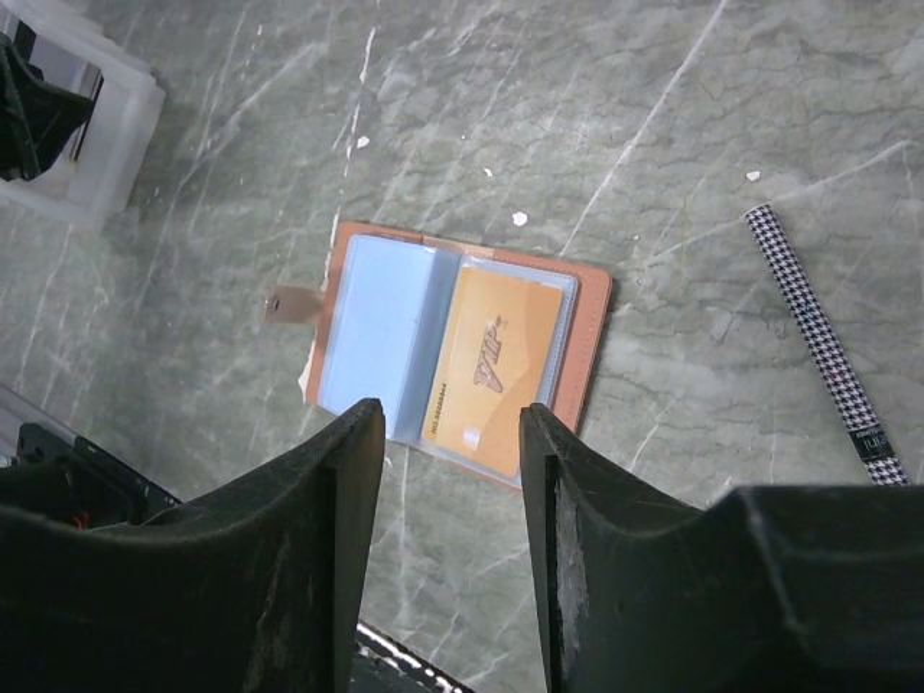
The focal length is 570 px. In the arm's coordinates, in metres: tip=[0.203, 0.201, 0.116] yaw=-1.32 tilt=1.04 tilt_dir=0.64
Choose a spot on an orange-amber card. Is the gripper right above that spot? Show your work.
Orange-amber card: at (501, 316)
Going straight down, the gripper lands at: (603, 391)
Offset right in the image ≈ -0.043 m
Offset up in the image ≈ 0.033 m
Image right, in the arm's axes = (cos(yaw), sin(yaw)) = (cos(-1.32), sin(-1.32)) = (0.248, -0.969)
Image up, in the arm's axes = (-sin(yaw), cos(yaw)) = (0.969, 0.248)
Move = offset right · image right + offset up · image up = -0.043 · (0.248, -0.969) + 0.033 · (0.969, 0.248) = (0.021, 0.050) m
Goal = tip + move = (0.203, 0.201) + (0.021, 0.050) = (0.224, 0.251) m
Distance to move = √(0.021² + 0.050²) = 0.054 m
Lined up (within 0.02 m)? 0.054 ≥ 0.02, so no
